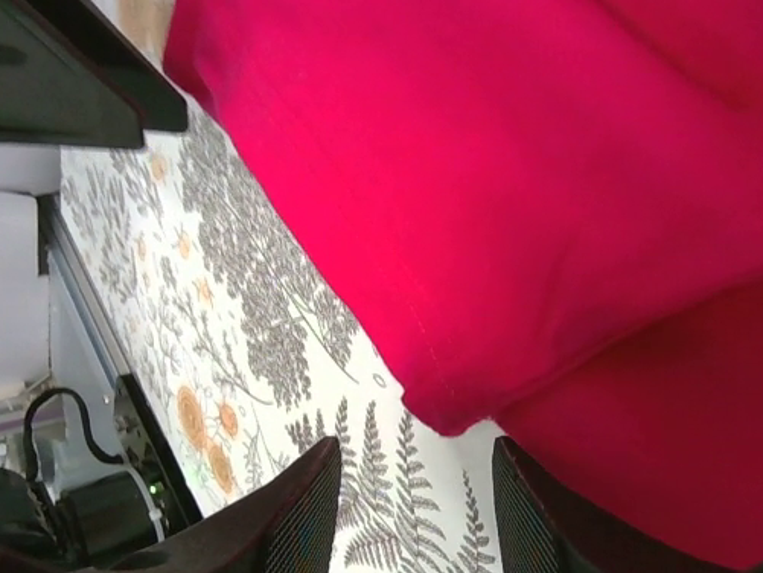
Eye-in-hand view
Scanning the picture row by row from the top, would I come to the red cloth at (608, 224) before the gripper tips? yes
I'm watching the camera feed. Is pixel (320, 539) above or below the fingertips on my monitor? below
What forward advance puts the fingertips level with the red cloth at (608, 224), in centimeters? 1.2
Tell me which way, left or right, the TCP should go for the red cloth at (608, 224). right
